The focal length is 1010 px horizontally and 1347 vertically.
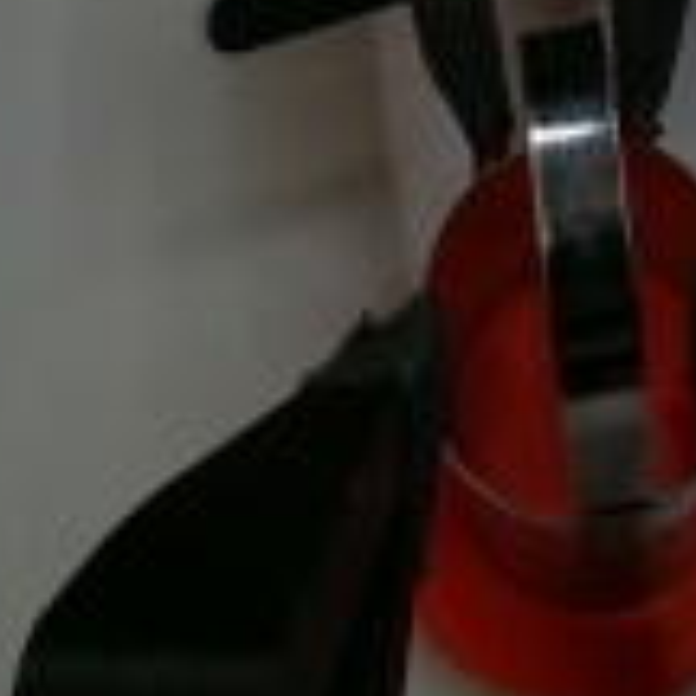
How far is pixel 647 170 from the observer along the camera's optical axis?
183 millimetres

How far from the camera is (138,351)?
0.788ft

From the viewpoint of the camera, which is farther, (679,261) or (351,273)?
(351,273)

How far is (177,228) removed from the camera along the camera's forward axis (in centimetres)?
25.1

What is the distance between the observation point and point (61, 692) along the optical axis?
0.077 metres

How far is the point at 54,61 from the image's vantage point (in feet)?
0.926

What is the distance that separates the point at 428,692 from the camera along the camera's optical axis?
0.637 feet

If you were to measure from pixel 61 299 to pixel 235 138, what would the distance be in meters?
0.050

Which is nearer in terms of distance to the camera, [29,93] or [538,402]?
[538,402]

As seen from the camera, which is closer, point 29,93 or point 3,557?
point 3,557

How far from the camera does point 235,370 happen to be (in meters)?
0.232

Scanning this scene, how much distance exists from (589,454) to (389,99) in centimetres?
12.3

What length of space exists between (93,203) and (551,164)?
15.4 centimetres

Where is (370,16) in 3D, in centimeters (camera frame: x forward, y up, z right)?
(26.2, 6.5, 0.6)

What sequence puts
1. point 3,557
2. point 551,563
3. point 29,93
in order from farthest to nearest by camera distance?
point 29,93 > point 3,557 > point 551,563

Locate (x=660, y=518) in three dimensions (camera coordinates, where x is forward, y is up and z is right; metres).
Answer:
(0.156, -0.020, 0.049)

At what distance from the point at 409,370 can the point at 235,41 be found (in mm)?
168

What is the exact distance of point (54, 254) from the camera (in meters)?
0.257

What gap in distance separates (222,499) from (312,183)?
157 millimetres

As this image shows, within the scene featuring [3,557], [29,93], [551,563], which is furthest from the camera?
[29,93]

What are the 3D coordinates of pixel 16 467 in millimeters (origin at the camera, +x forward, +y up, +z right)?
(237, -19, -71)

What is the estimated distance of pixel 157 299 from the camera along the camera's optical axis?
0.801 feet

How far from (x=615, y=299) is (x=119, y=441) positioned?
0.132 m
